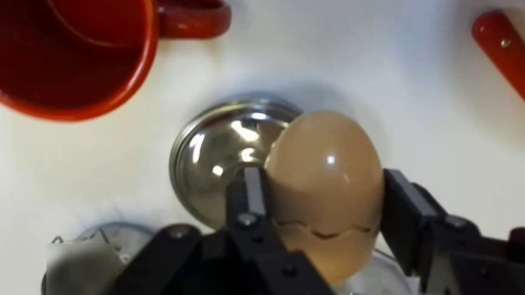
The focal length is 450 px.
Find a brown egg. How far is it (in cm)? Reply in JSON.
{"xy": [323, 165], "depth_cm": 15.5}
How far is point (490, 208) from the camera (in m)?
0.296
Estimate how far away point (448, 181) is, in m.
0.288
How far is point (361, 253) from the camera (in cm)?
16.2
